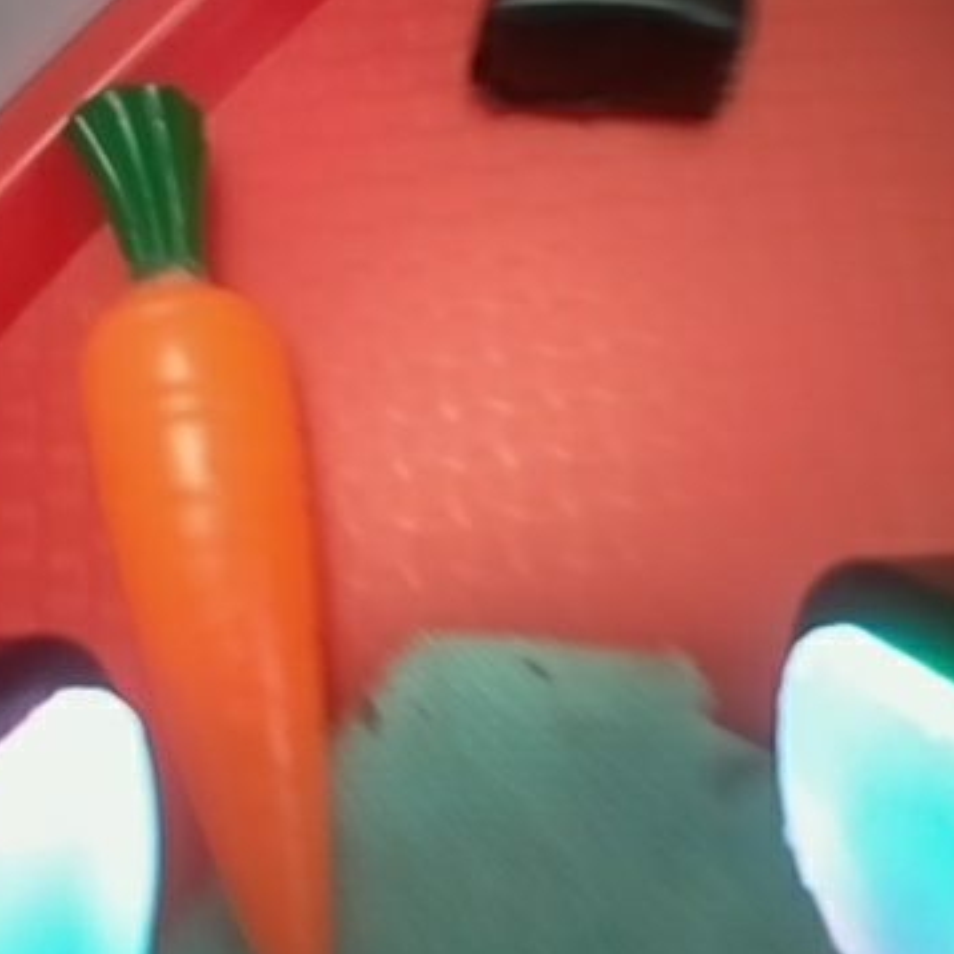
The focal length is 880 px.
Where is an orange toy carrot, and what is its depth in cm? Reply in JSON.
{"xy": [185, 374], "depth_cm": 11.9}
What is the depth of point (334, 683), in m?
0.129
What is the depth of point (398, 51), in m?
0.152
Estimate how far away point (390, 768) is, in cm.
12.1
